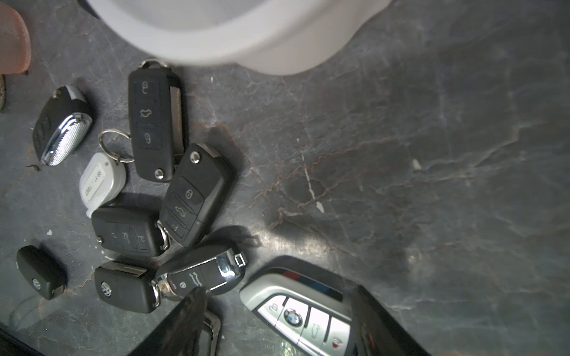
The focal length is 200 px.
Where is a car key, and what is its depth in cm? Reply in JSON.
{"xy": [155, 104], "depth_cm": 11.5}
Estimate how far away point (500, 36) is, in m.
0.074
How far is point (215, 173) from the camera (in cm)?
10.8
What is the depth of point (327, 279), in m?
0.116
